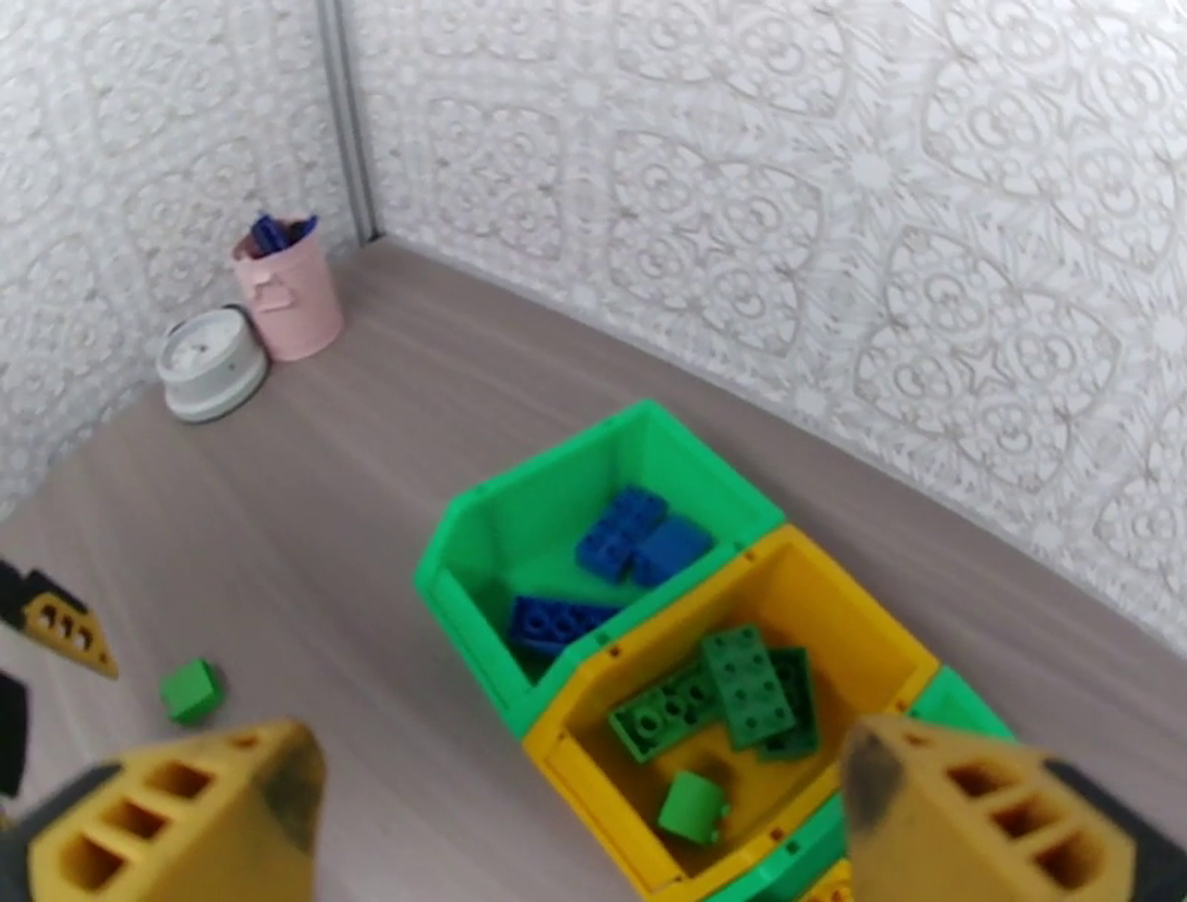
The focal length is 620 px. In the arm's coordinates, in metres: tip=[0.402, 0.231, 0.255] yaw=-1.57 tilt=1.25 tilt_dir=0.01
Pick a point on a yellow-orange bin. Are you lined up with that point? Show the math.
Yellow-orange bin: at (877, 622)
Where the gripper would land, going straight down: (604, 881)
Offset right in the image ≈ 0.142 m
Offset up in the image ≈ 0.110 m
Image right, in the arm's axes = (cos(yaw), sin(yaw)) = (cos(-1.57), sin(-1.57)) = (0.001, -1.000)
Image up, in the arm's axes = (-sin(yaw), cos(yaw)) = (1.000, 0.001)
Move = offset right · image right + offset up · image up = 0.142 · (0.001, -1.000) + 0.110 · (1.000, 0.001) = (0.110, -0.142) m
Goal = tip + move = (0.402, 0.231) + (0.110, -0.142) = (0.512, 0.089) m
Distance to move = √(0.110² + (-0.142)²) = 0.180 m
Lined up (within 0.02 m)? 0.180 ≥ 0.02, so no
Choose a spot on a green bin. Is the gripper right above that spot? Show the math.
Green bin: at (490, 543)
Where the gripper would land, going straight down: (604, 881)
Offset right in the image ≈ -0.065 m
Offset up in the image ≈ 0.193 m
Image right, in the arm's axes = (cos(yaw), sin(yaw)) = (cos(-1.57), sin(-1.57)) = (0.001, -1.000)
Image up, in the arm's axes = (-sin(yaw), cos(yaw)) = (1.000, 0.001)
Move = offset right · image right + offset up · image up = -0.065 · (0.001, -1.000) + 0.193 · (1.000, 0.001) = (0.193, 0.065) m
Goal = tip + move = (0.402, 0.231) + (0.193, 0.065) = (0.595, 0.296) m
Distance to move = √(0.193² + 0.065²) = 0.204 m
Lined up (within 0.02 m)? 0.204 ≥ 0.02, so no
